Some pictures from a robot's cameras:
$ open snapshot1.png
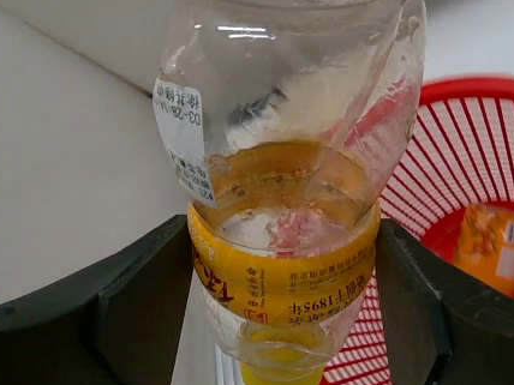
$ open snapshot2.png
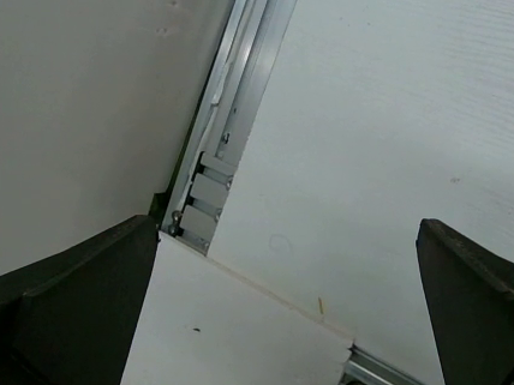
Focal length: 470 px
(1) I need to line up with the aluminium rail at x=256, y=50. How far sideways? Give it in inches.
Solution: left 1.3 inches
